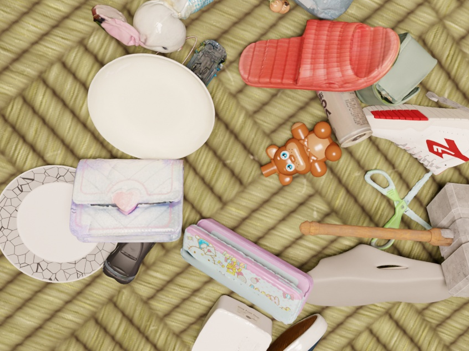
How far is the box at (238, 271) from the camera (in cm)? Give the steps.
Opposite edges: (184, 232), (305, 304)
Actual size across the line of sight ~ 21.6 cm
Size in the image = sqrt((305 - 184)**2 + (304 - 232)**2) = 141 px
Focal length ~ 510 px
Distance from the camera = focal length * actual size / size in the image = 510 * 21.6 / 141 = 78.1 cm
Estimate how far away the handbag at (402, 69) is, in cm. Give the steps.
Opposite edges: (416, 40), (367, 105)
Actual size across the line of sight ~ 12.2 cm
Size in the image = sqrt((416 - 367)**2 + (105 - 40)**2) = 81 px
Distance from the camera = focal length * actual size / size in the image = 510 * 12.2 / 81 = 76.8 cm
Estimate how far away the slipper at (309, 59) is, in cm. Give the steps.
Opposite edges: (242, 50), (395, 59)
Actual size across the line of sight ~ 21.9 cm
Size in the image = sqrt((395 - 242)**2 + (59 - 50)**2) = 153 px
Distance from the camera = focal length * actual size / size in the image = 510 * 21.9 / 153 = 73.0 cm
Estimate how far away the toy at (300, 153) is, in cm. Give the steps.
Opposite edges: (265, 152), (341, 152)
Actual size across the line of sight ~ 12.0 cm
Size in the image = 341 - 265 = 76 px
Distance from the camera = focal length * actual size / size in the image = 510 * 12.0 / 76 = 80.5 cm
